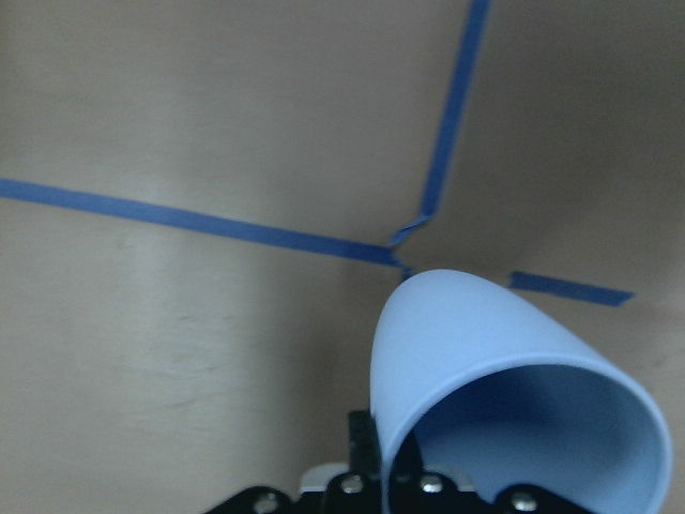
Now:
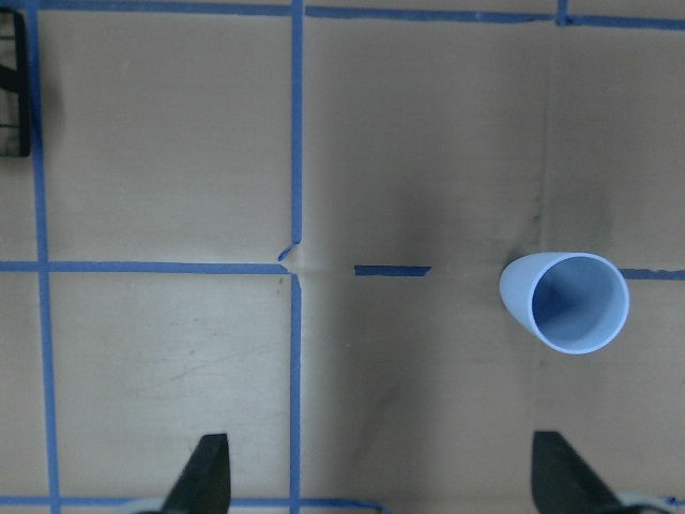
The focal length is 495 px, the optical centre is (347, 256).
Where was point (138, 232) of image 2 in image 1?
[163, 151]
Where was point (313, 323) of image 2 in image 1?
hidden
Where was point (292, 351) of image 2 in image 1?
hidden
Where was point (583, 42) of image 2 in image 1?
out of view
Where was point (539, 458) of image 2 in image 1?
on the gripper
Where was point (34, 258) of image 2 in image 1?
out of view
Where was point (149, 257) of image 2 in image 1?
[176, 199]
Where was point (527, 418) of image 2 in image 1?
out of view
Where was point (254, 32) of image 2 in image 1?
out of view
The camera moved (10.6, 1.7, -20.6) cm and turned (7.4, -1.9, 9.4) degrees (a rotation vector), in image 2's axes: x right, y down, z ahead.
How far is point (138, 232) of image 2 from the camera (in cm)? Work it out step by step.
In image 1: (163, 151)
Lens distortion: small
With the camera's turn undone = (163, 151) rotated by (-7.4, 1.9, -9.4) degrees = (175, 246)
Disparity in x = 175 - 138 = 37 px
Pixels from centre = 175 - 347 = -172 px
Depth = (focal length * move right - pixels from centre * move ahead) / disparity = (495 * 10.6 - (-172) * (-20.6)) / 37 = (5247 - 3543.2) / 37 = 1703.8 / 37 = 46.0 cm
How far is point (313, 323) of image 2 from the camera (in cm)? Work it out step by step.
In image 1: hidden, so can't triangulate
Estimated depth ≈ 48.2 cm
